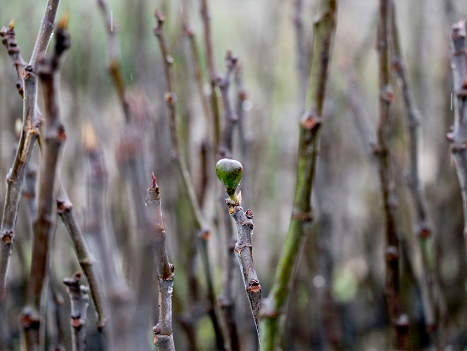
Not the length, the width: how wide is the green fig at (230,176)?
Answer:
1.4 centimeters.
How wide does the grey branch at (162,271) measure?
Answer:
0.8 centimeters.
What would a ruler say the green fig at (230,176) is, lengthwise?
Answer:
2.6 centimeters.
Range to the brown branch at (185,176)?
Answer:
70.4 centimeters.
